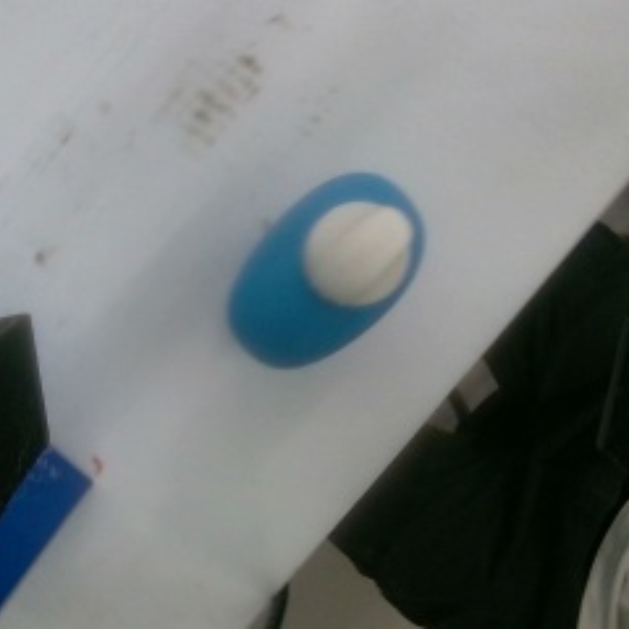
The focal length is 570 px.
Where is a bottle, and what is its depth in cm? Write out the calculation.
Location: (279, 307)
Opposite edges: (277, 223), (375, 322)
Size in pixels = sqrt((375 - 277)^2 + (322 - 223)^2) = 139 px
Actual size: about 4.9 cm
Depth = focal length * actual size / size in pixels = 570 * 4.9 / 139 = 20.1 cm
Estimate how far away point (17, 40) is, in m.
0.351
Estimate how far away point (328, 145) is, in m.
0.366
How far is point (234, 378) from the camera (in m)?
0.368
